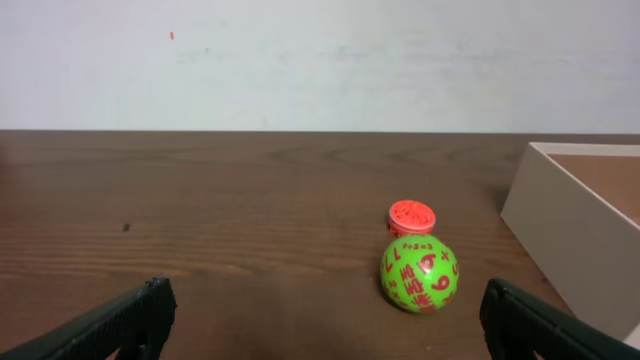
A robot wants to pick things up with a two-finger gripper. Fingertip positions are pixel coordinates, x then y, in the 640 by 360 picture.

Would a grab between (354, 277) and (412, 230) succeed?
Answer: No

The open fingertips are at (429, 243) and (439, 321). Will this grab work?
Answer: Yes

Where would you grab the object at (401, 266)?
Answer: [[377, 254], [458, 301]]

